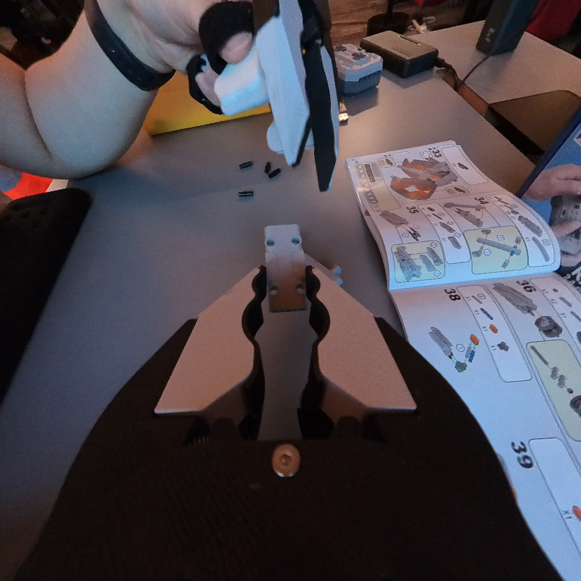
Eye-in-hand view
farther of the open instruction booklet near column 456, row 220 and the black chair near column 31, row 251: The black chair
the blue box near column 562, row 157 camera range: 17.0 cm
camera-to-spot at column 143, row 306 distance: 22.0 cm
